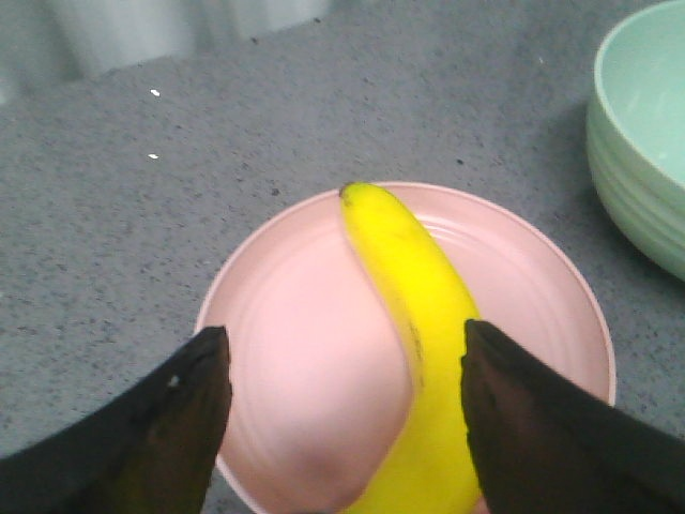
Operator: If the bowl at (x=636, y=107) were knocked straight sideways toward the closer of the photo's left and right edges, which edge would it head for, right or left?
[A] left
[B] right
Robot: B
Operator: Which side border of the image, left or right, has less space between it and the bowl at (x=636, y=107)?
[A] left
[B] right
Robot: B
